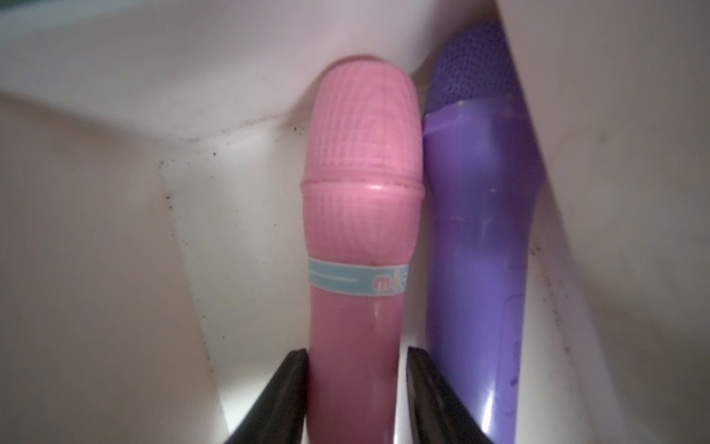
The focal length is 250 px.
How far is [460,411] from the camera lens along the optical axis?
0.065 meters

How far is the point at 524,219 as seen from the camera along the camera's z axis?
0.077 metres

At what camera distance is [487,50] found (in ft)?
0.238

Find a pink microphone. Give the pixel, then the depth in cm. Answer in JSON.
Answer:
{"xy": [361, 192], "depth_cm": 7.1}

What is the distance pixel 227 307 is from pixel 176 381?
1.12 inches

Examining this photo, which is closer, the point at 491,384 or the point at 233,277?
the point at 491,384

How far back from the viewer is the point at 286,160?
109mm

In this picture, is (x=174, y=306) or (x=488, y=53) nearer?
(x=488, y=53)

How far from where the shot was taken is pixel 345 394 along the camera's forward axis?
7.5 centimetres

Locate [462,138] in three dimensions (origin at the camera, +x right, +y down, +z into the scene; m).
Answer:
(0.032, -0.023, 0.074)

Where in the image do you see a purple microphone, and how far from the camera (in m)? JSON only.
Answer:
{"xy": [480, 230], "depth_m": 0.076}

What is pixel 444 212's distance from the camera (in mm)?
83

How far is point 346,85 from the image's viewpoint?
7.6 cm

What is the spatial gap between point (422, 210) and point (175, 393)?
4.51 inches

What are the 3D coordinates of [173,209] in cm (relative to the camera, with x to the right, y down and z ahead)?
(-7.8, -0.5, 10.6)

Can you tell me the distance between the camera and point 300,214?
0.109 metres

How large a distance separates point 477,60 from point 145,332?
0.135m

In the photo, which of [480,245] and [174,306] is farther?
[174,306]

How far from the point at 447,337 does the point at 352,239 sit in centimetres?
4.5
